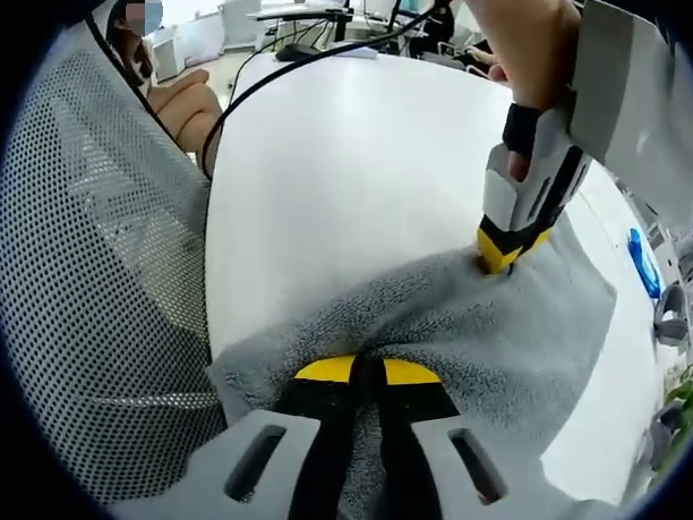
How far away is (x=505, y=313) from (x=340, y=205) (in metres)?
0.142

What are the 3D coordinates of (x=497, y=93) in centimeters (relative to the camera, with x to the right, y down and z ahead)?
(44.4, -49.4, 47.7)

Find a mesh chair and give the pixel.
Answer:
(97, 269)

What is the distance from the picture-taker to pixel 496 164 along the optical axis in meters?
0.087

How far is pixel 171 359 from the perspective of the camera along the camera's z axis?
0.102 meters

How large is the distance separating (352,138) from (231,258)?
0.166 meters

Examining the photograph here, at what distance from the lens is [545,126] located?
0.050 m

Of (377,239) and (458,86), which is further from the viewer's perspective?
(458,86)

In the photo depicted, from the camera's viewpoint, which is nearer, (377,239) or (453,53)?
(377,239)

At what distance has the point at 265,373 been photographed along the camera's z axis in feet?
0.372

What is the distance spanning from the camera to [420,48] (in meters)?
1.474

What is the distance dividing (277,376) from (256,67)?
51.9 centimetres

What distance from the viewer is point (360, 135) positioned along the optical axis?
228 millimetres

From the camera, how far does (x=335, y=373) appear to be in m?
0.090

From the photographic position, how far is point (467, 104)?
13.35 inches

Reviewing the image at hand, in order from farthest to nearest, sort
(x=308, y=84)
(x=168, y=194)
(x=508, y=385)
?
(x=308, y=84) → (x=168, y=194) → (x=508, y=385)

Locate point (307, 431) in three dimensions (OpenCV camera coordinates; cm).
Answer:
(-1.2, 4.8, 5.4)

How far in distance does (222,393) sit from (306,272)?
0.300 feet
